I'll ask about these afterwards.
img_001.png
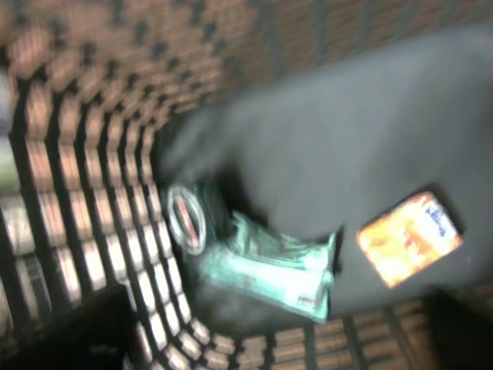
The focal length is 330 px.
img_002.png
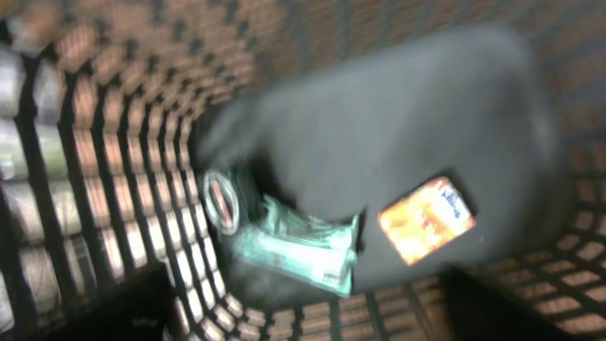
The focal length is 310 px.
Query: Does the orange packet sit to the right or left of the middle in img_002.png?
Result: right
